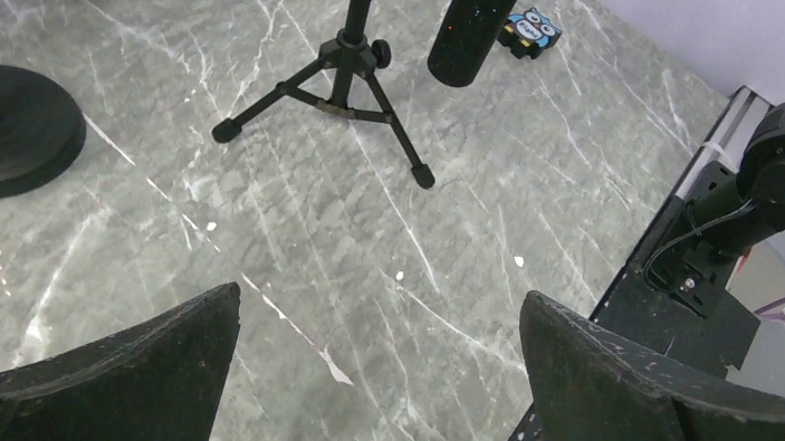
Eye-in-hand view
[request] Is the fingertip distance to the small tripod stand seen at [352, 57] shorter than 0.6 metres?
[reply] yes
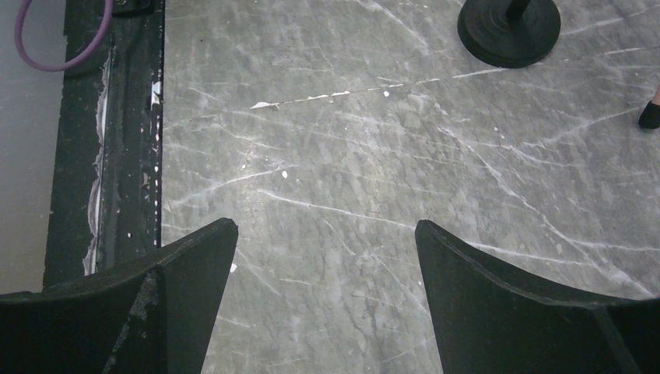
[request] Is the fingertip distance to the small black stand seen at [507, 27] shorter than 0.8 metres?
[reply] yes
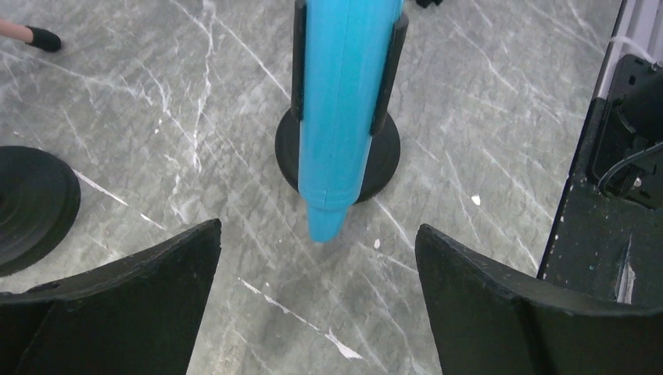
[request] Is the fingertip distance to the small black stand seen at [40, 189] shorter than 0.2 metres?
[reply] no
